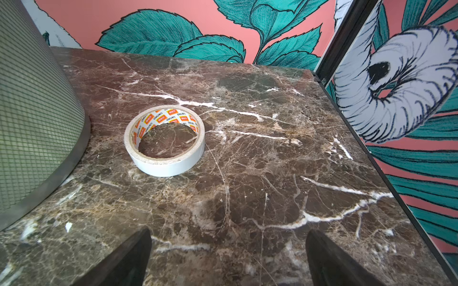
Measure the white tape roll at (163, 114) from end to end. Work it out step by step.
Physical span ≈ 8.9 cm
Opposite edges: (124, 140), (204, 140)
Span in pixels = 204 - 124 = 80 px
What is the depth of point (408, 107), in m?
0.252
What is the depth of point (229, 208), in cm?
17.1
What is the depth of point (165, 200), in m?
0.169
